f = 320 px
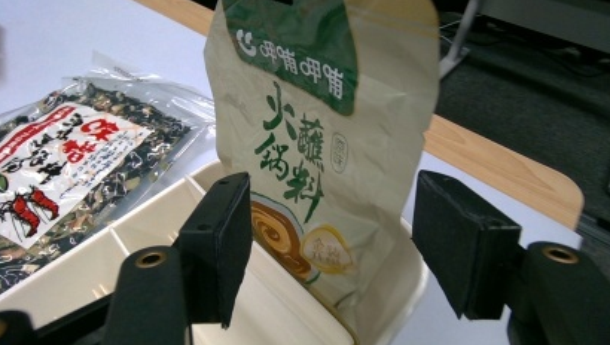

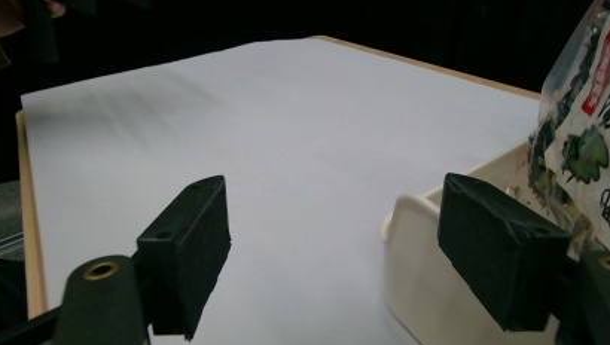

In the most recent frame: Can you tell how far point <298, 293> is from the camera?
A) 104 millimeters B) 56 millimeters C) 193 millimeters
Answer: C
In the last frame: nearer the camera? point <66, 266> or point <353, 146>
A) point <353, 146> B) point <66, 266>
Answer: B
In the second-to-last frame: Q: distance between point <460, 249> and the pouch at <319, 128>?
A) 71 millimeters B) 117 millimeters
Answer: A
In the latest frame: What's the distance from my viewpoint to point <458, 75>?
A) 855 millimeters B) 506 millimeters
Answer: B
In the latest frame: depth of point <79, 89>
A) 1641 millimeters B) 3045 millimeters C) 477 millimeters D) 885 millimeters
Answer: C
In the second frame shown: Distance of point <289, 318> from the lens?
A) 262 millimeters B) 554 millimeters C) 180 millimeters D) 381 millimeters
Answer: C
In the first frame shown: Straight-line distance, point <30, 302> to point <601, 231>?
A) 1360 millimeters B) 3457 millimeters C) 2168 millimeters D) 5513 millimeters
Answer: A
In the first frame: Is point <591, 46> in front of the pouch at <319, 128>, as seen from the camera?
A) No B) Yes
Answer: A
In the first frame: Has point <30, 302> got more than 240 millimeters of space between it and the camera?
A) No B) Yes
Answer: A
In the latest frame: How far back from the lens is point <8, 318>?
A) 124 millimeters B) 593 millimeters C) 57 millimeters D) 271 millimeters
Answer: D
